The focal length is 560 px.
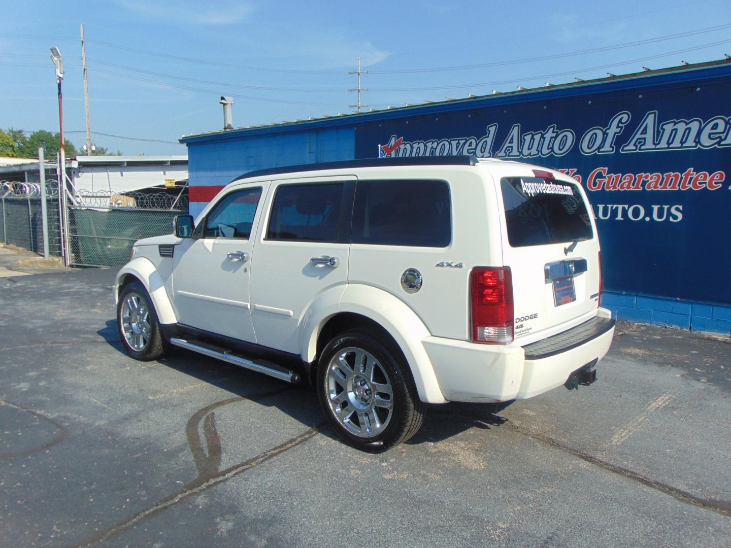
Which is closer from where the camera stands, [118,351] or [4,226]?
[118,351]

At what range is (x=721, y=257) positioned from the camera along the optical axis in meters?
6.97

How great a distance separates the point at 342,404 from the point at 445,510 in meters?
1.15

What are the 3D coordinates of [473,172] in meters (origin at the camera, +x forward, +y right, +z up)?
(3.47, 0.67, 0.63)

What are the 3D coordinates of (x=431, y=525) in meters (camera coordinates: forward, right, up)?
(3.04, 0.36, -1.37)

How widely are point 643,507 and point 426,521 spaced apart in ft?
4.20

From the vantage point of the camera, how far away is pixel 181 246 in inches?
211

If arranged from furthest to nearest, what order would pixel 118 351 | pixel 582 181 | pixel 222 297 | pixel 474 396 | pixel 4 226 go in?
pixel 4 226, pixel 582 181, pixel 118 351, pixel 222 297, pixel 474 396

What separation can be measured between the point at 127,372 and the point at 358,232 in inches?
124

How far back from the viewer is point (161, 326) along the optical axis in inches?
218

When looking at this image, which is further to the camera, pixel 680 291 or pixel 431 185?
pixel 680 291

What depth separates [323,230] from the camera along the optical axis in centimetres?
422

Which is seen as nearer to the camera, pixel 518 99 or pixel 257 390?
pixel 257 390

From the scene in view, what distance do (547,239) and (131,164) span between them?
2264cm

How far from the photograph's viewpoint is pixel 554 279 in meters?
3.74

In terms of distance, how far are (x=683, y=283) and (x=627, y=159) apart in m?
1.82

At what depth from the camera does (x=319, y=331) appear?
4.14m

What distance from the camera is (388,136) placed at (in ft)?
34.3

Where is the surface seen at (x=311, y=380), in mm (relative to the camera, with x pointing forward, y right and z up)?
(4309, -414, -822)

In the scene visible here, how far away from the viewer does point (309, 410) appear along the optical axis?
466 cm

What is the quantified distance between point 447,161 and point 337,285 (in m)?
1.16

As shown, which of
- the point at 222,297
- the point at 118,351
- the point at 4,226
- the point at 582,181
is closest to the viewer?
the point at 222,297

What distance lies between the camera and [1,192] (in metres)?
20.3
